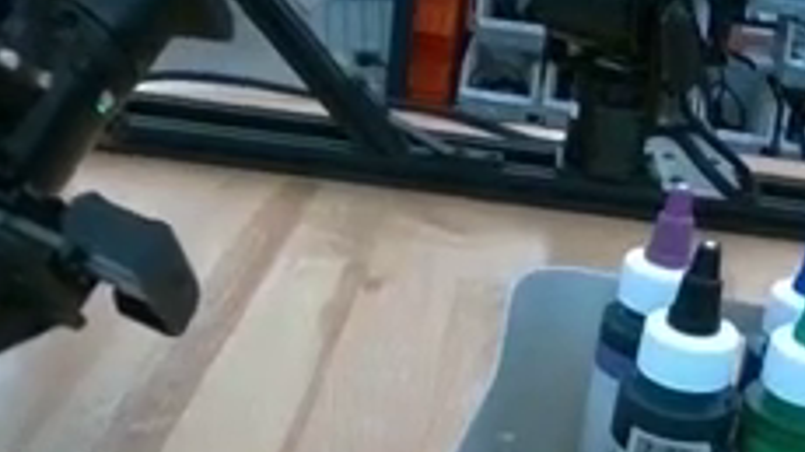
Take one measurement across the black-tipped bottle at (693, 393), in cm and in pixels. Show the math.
True span: about 3.1 cm
Opposite edges: (633, 380), (735, 402)
Span in pixels = sqrt((735 - 633)^2 + (402 - 380)^2) = 104 px
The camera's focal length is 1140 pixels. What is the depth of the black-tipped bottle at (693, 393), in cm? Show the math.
Distance from the camera = focal length * true span / span in pixels = 1140 * 3.1 / 104 = 34.0 cm
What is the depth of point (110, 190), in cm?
64.2
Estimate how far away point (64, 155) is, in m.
0.39
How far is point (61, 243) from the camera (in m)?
0.37
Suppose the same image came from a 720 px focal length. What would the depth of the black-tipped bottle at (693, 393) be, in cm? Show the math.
Distance from the camera = focal length * true span / span in pixels = 720 * 3.1 / 104 = 21.5 cm
